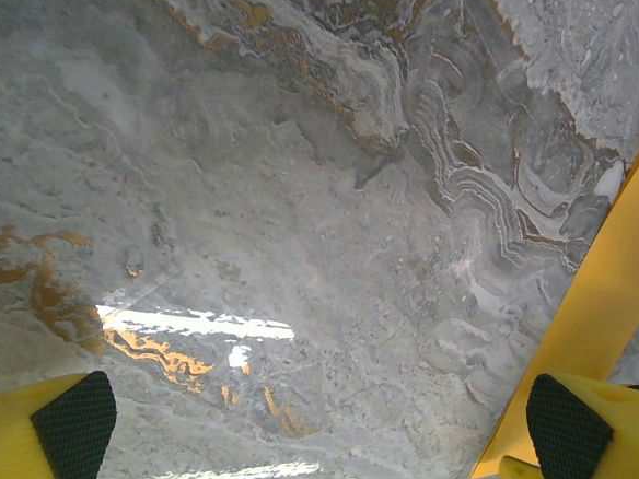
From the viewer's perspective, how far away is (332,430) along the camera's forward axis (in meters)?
0.157

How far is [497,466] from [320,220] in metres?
0.200

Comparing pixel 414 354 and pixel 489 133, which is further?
pixel 414 354

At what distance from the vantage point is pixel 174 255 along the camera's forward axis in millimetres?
103

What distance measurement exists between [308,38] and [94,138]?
0.172ft

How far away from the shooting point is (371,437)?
17.0 centimetres

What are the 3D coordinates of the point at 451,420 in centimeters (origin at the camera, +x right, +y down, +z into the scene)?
(6.0, 8.2, 19.5)

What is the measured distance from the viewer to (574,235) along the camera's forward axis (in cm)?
19.0

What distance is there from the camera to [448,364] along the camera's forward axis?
0.177m

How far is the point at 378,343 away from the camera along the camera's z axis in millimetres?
151

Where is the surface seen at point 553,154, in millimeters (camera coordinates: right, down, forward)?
(88, -32, 161)

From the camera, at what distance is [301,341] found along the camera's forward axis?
0.134 meters

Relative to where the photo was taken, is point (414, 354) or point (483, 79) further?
point (414, 354)

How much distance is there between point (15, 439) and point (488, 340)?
171mm

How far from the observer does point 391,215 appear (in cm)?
13.3

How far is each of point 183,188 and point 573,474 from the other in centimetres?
9.8

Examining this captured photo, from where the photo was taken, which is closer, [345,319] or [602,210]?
[345,319]
